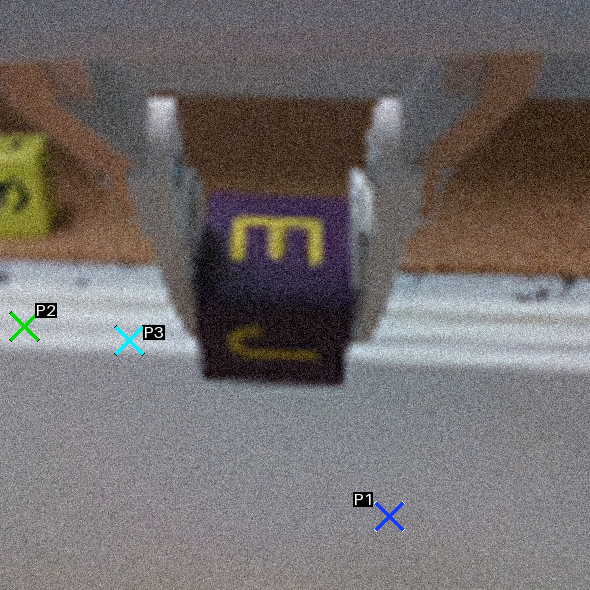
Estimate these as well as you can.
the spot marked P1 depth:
287 mm
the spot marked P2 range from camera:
279 mm
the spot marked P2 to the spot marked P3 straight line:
42 mm
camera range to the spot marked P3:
272 mm
